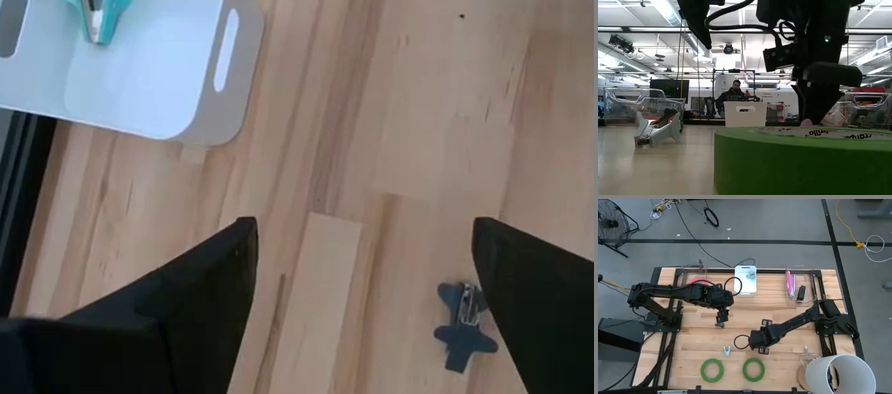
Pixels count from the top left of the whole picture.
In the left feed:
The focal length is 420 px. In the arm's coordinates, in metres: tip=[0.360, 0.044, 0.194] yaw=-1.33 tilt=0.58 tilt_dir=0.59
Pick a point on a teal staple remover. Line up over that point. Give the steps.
Teal staple remover: pixel (98, 10)
Where the gripper would land: (407, 243)
Error right in the image ≈ -0.255 m
Error up in the image ≈ 0.203 m
Image right, in the arm's axes = (cos(yaw), sin(yaw)) = (cos(-1.33), sin(-1.33)) = (0.238, -0.971)
Image up, in the arm's axes = (-sin(yaw), cos(yaw)) = (0.971, 0.238)
Move = error right × image right + error up × image up = -0.255 × (0.238, -0.971) + 0.203 × (0.971, 0.238) = (0.136, 0.296) m
Goal = tip + move = (0.360, 0.044) + (0.136, 0.296) = (0.496, 0.340) m
Length of the move = √(0.136² + 0.296²) = 0.326 m
Lined up before the move (within 0.02 m)? 0.326 ≥ 0.02, so no
